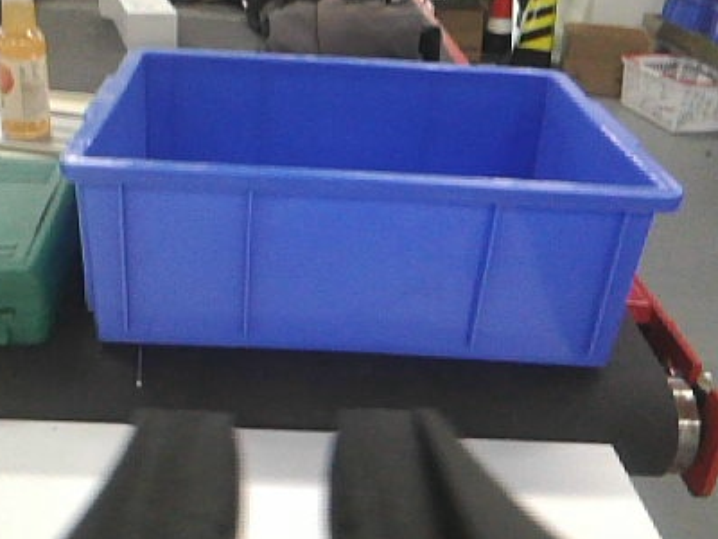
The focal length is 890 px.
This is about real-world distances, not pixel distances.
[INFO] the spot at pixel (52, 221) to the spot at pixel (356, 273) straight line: 278 millimeters
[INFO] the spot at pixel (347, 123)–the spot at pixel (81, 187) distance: 392 millimeters
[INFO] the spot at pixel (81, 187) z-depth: 665 millimeters
